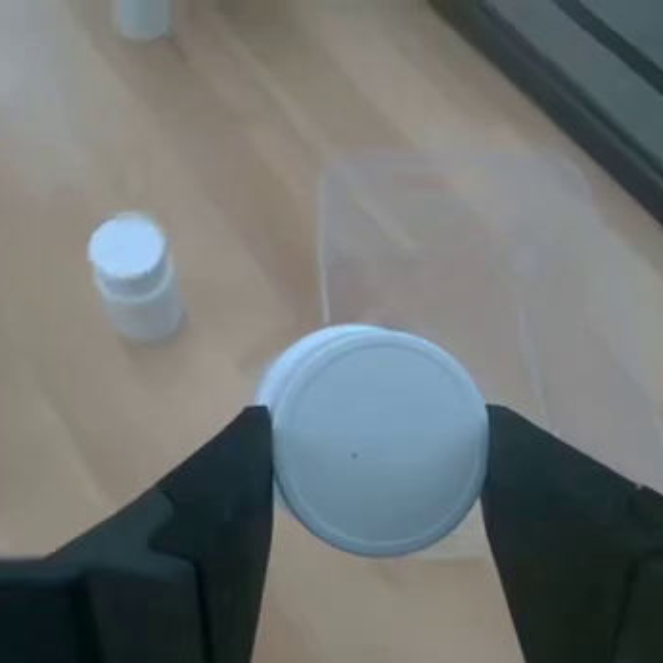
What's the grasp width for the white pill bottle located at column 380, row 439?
roughly 3.4 centimetres
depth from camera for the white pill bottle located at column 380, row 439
I'd estimate 9.5 centimetres.
